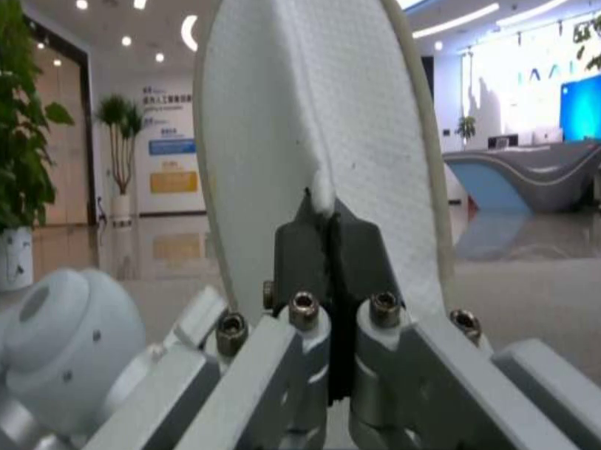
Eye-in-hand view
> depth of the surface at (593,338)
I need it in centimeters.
171.6cm
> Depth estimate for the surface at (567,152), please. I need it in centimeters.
628.2cm
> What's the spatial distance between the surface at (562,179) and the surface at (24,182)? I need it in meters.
7.710m
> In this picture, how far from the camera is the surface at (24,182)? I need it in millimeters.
2929mm
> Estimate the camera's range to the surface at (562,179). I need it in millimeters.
6343mm
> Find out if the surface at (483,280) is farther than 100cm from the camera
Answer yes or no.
yes
